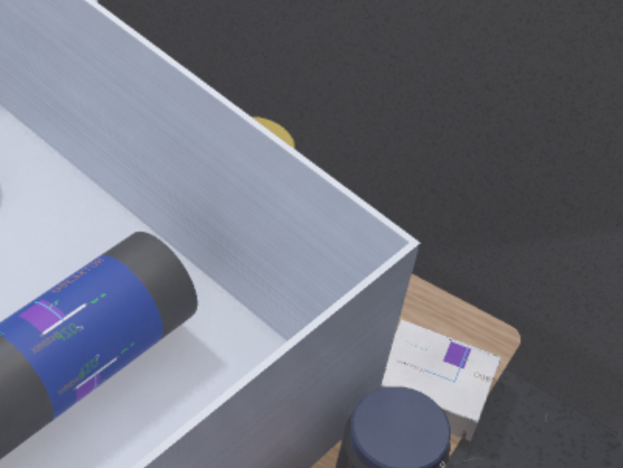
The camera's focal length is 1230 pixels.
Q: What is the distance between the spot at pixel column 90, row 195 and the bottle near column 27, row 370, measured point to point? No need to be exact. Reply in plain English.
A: About 0.27 m apart.
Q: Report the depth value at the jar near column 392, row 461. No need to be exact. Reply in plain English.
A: Maybe 0.91 m.
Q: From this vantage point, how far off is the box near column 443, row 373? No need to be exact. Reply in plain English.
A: Maybe 1.05 m.
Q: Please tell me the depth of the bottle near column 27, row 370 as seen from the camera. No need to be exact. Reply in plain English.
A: Approximately 0.94 m.
